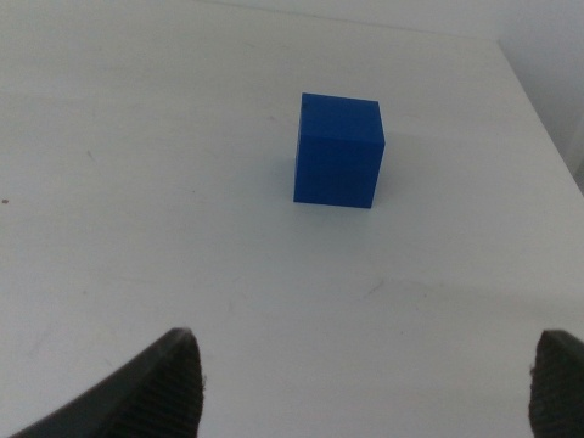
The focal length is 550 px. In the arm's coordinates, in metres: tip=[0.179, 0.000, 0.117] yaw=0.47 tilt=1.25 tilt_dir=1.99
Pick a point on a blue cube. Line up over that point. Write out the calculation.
Blue cube: at (340, 153)
Going straight down, the gripper lands: below the image
Offset right in the image ≈ 0.004 m
Offset up in the image ≈ 0.209 m
Image right, in the arm's axes = (cos(yaw), sin(yaw)) = (cos(0.47), sin(0.47)) = (0.892, 0.453)
Image up, in the arm's axes = (-sin(yaw), cos(yaw)) = (-0.453, 0.892)
Move = offset right · image right + offset up · image up = 0.004 · (0.892, 0.453) + 0.209 · (-0.453, 0.892) = (-0.091, 0.188) m
Goal = tip + move = (0.179, 0.000) + (-0.091, 0.188) = (0.088, 0.188) m
Distance to move = √((-0.091)² + 0.188²) = 0.209 m
Lined up before the move (within 0.02 m)? 0.209 ≥ 0.02, so no
